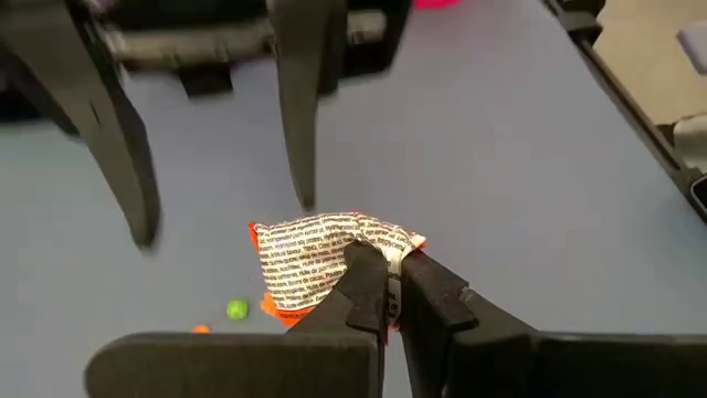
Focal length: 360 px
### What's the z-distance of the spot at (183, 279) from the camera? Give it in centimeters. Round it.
About 27 cm.

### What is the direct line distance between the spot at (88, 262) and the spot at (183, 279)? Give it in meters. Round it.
About 0.08 m.

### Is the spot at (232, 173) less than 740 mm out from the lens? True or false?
True.

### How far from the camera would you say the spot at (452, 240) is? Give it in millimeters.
About 264 mm.

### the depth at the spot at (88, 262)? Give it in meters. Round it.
About 0.28 m.

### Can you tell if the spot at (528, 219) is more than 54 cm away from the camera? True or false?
False.

